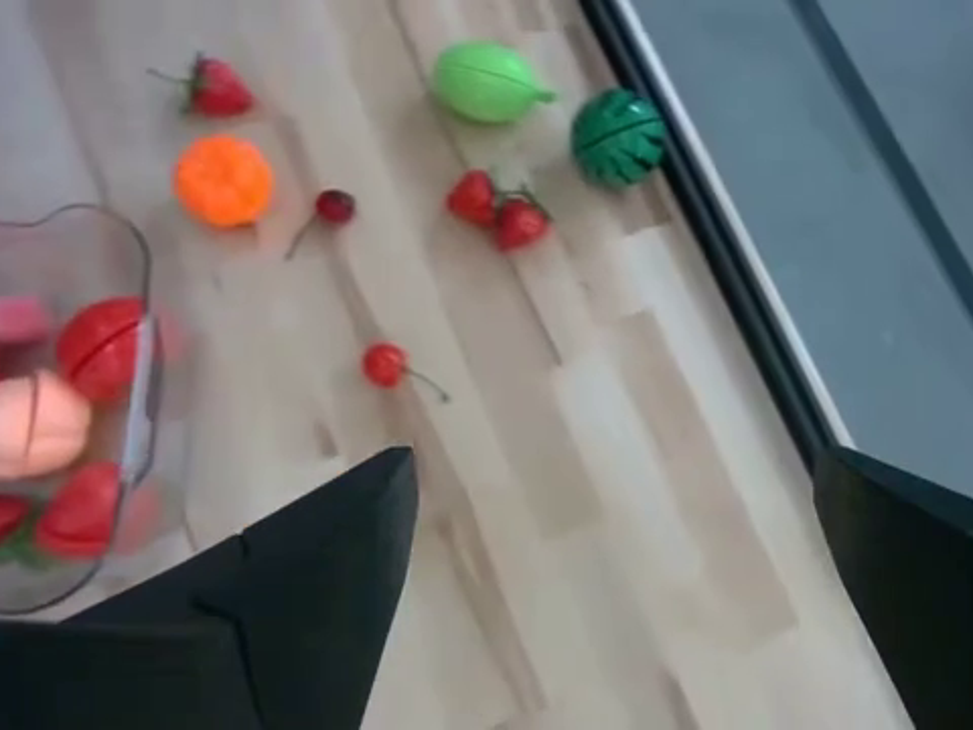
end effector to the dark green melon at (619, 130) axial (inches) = 13.6
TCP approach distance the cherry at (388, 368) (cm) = 26.3
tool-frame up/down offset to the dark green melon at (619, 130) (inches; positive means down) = -1.8
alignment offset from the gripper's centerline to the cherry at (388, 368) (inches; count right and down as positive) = [-4.7, 3.2]
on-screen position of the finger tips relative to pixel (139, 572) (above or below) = above
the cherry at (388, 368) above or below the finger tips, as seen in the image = above
